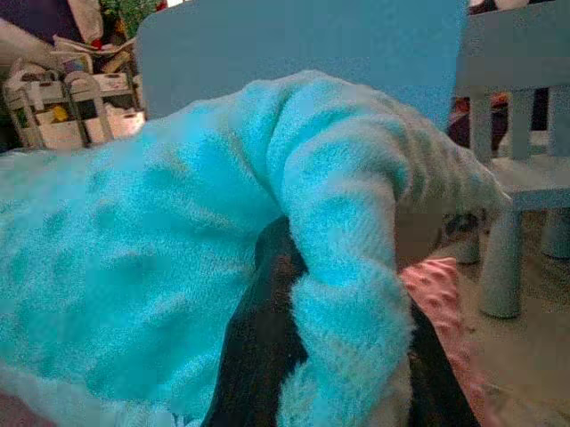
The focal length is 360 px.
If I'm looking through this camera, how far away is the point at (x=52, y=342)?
about 10.8 cm
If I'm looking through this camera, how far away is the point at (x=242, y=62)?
about 38.5 cm
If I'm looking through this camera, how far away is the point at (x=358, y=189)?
about 6.4 cm
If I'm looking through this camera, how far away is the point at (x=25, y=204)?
about 13.3 cm
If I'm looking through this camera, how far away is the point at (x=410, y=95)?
about 32.1 cm
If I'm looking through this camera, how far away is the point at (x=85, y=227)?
about 10.9 cm
